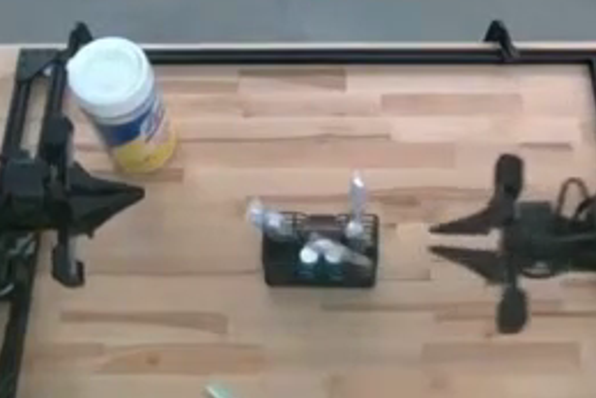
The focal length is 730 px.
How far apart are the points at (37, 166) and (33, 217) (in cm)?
5.7
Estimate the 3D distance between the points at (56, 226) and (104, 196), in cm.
6.2
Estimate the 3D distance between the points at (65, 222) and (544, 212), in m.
0.494
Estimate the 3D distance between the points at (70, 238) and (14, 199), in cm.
7.0
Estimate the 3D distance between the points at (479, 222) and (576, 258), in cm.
10.5
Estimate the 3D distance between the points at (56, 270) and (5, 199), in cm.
9.9
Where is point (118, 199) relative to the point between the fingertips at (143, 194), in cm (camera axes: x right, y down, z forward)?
-2.5, 0.4, -1.4
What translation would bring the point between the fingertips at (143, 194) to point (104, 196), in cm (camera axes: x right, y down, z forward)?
-4.5, 0.3, 0.5
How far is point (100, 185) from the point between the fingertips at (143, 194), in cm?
4.8
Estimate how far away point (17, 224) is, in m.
0.781
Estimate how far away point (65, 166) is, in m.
0.816
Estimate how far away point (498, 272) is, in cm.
77.2
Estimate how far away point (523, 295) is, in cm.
75.0
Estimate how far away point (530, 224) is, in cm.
72.3
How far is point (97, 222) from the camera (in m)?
0.818
